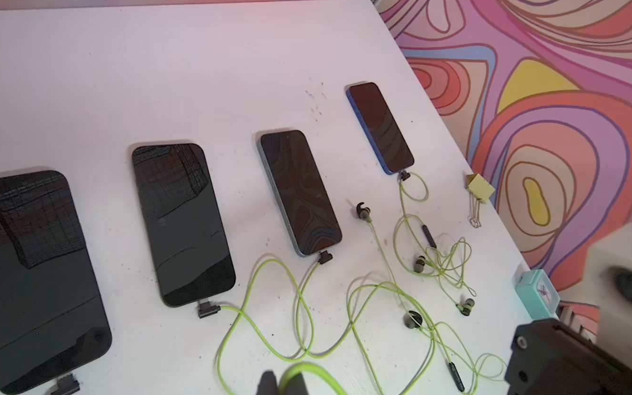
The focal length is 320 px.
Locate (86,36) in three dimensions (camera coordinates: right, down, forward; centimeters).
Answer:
(-23.8, -15.6, 30.7)

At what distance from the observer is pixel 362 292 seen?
1.303ft

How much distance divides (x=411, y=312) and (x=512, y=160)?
418mm

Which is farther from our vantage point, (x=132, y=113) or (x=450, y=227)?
(x=450, y=227)

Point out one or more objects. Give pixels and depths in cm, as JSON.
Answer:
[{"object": "dark angled plug", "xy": [206, 309], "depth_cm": 27.6}, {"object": "phones", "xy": [182, 222], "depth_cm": 29.0}]

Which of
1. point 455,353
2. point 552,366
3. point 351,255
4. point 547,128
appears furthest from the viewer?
point 547,128

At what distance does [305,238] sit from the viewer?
14.49 inches

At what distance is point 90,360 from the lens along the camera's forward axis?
21.3 cm

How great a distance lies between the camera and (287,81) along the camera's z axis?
45.6 centimetres

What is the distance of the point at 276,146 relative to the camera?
38.9 centimetres

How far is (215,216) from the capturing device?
0.313 metres

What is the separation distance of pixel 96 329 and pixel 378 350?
29.7cm

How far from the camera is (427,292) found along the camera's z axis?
1.522 feet

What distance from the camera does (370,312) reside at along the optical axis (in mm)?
394

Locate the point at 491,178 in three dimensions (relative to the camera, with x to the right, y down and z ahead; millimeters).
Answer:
(354, -35, 709)

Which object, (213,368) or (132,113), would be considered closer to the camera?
(213,368)

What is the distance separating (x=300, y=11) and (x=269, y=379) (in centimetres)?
55.5

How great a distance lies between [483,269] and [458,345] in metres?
0.152
